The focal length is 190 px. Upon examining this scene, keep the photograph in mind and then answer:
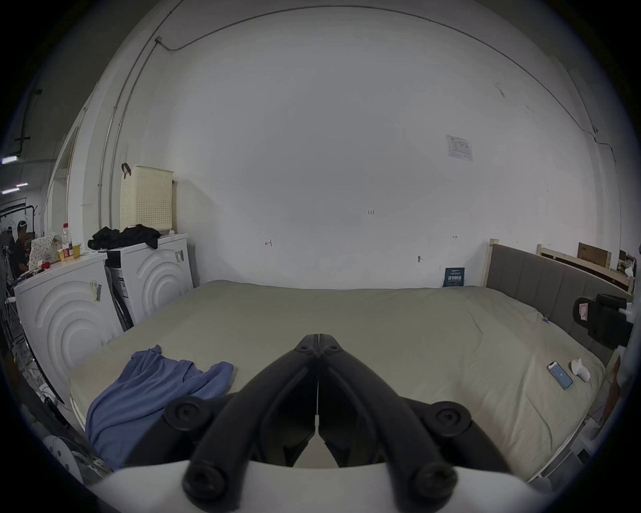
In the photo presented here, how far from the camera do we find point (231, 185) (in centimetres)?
113.1

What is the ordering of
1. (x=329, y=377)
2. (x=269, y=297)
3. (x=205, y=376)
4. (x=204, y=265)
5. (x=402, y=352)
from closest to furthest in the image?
(x=329, y=377), (x=205, y=376), (x=402, y=352), (x=269, y=297), (x=204, y=265)

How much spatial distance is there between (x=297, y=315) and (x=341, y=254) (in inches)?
19.97

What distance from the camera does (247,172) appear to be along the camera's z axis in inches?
43.55

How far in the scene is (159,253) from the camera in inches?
33.17

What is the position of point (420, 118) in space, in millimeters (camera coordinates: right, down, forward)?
(673, -940, 932)

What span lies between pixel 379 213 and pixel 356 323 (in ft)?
2.232

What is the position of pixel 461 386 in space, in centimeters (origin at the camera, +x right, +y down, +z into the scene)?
(39.0, 35.9, 34.5)

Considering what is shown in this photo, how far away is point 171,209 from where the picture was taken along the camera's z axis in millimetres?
1116

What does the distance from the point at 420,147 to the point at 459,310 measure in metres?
1.001

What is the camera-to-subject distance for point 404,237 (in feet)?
3.650

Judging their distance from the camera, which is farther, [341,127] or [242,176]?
[242,176]

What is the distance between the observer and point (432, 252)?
1.114 metres

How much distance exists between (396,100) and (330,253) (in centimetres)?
115.8

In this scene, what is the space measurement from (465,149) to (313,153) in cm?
108.3

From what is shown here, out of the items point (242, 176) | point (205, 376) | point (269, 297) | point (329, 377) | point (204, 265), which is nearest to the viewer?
point (329, 377)

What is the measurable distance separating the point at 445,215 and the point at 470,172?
1.332 ft

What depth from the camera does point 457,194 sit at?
1018 mm

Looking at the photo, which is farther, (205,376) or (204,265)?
(204,265)

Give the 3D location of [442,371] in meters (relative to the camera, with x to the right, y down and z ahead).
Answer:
(0.362, 0.341, 0.419)

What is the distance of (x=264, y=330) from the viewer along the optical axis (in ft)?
2.200

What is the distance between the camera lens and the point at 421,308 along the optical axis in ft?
2.733

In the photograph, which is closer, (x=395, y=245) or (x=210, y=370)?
(x=210, y=370)
